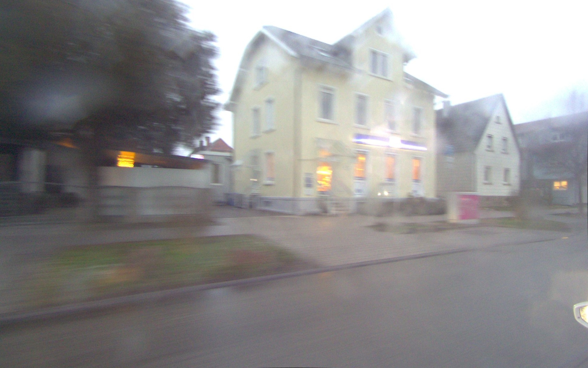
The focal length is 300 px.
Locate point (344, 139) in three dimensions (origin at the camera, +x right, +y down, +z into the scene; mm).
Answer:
(3016, -2770, 18693)

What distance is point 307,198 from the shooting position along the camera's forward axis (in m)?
17.2

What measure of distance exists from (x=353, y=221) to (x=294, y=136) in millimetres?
6506

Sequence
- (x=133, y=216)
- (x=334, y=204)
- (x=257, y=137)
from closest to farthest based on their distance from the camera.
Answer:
(x=133, y=216) → (x=334, y=204) → (x=257, y=137)

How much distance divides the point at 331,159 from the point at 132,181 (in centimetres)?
944

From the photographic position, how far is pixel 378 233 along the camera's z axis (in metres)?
10.3

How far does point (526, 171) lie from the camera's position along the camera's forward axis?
3785cm

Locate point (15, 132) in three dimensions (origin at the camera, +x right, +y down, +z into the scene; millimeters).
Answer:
(-9766, -1773, 10473)

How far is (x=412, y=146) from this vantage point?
21669 mm

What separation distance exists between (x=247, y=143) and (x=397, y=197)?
11876 mm

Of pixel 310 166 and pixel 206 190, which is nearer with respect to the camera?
pixel 206 190

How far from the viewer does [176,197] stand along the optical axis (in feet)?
22.4

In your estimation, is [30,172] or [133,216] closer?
[133,216]

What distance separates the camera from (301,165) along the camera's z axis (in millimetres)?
17058

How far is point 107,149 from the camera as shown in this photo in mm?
11341

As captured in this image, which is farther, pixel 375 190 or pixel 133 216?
pixel 375 190

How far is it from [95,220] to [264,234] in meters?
7.19

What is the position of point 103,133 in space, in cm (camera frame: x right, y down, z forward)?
(-649, -171, 1015)

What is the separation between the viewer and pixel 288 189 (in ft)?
58.6

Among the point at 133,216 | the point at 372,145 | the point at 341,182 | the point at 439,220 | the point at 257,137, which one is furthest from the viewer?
the point at 257,137

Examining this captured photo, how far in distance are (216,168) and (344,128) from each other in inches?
643

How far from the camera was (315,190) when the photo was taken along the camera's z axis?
57.4 feet

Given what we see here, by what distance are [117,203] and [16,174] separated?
716cm
